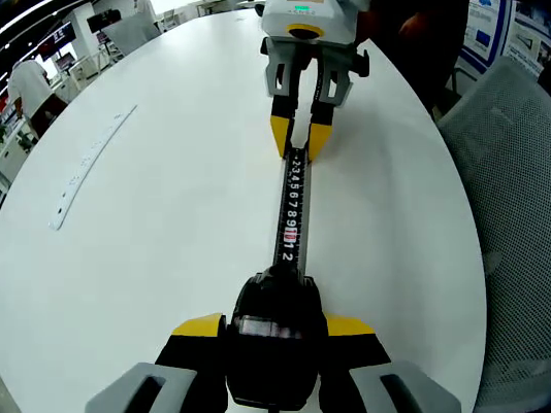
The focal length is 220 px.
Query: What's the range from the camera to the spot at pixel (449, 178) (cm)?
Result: 20.5 cm.
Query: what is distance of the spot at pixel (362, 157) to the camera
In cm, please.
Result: 23.2 cm.
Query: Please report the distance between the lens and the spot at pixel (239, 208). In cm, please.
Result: 21.3 cm.
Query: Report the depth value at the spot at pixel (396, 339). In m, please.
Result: 0.134 m.
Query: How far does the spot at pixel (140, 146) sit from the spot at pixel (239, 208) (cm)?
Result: 21.9 cm.
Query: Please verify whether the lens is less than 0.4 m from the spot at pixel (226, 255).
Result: Yep.
